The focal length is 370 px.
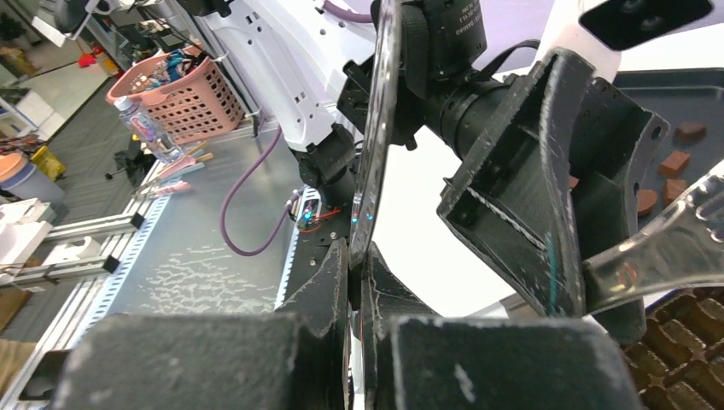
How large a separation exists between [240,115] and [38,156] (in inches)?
116.14

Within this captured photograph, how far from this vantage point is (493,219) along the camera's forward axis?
0.188m

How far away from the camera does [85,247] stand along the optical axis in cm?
75.1

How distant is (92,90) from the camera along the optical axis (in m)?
4.026

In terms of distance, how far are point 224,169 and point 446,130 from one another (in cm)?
66.4

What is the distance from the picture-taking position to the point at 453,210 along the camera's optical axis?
195mm

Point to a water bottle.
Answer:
[141, 128]

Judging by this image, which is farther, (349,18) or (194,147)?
(194,147)

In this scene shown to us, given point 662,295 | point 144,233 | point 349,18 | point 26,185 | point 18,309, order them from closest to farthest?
point 349,18 < point 662,295 < point 144,233 < point 18,309 < point 26,185

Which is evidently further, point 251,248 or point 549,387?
point 251,248

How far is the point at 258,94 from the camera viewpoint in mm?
864

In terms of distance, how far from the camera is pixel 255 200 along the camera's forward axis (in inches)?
27.90

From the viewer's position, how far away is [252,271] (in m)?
0.594

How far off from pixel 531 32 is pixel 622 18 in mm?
607

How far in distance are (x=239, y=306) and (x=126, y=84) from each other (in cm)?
70.0

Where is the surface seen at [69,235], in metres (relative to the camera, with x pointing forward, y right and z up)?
(0.796, -0.633, -0.063)

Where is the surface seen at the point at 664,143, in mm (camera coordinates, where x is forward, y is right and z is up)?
(507, 422, 86)

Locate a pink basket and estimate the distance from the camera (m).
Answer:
(175,85), 0.792 m

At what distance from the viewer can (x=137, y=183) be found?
235.4 cm
